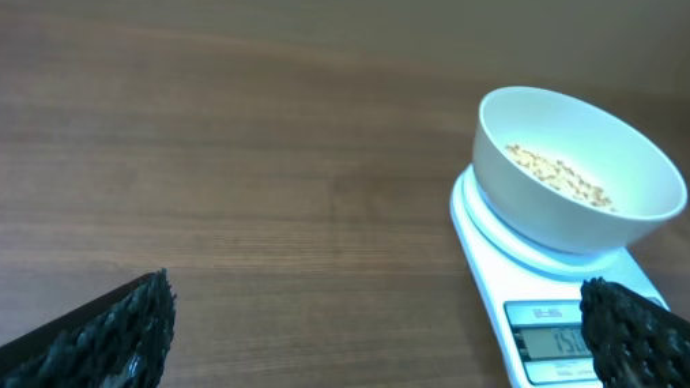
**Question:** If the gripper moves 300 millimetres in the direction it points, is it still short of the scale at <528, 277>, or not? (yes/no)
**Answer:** No.

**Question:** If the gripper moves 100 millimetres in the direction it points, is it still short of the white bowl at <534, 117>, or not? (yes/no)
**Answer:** Yes.

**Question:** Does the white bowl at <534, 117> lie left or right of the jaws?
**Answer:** Right.

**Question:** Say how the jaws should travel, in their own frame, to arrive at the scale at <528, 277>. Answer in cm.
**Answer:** Right: 10.5 centimetres, down: 16.4 centimetres and forward: 18.3 centimetres.

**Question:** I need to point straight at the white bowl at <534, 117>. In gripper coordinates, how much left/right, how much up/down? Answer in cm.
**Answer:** Right: 13.8 centimetres and down: 9.1 centimetres.

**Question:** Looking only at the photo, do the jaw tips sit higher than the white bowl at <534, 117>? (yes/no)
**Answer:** No.

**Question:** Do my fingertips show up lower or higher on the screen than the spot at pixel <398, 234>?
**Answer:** Lower.

